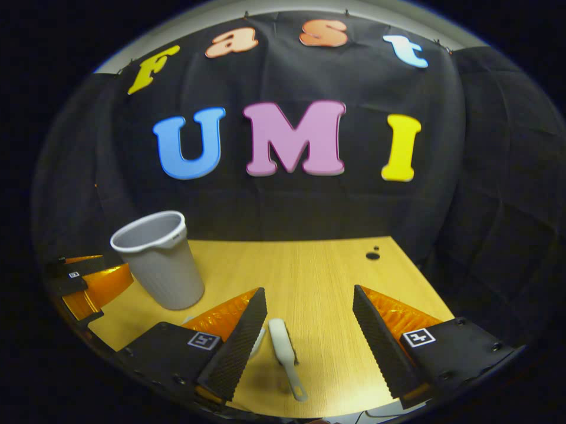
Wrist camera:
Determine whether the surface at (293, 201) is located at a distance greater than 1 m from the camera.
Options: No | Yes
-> No
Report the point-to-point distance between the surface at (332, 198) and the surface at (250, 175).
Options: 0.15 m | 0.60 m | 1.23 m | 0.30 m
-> 0.30 m
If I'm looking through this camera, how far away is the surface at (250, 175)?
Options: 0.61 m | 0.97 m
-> 0.61 m
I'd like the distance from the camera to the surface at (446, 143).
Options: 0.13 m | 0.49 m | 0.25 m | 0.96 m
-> 0.49 m
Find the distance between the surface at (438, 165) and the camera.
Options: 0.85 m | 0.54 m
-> 0.54 m
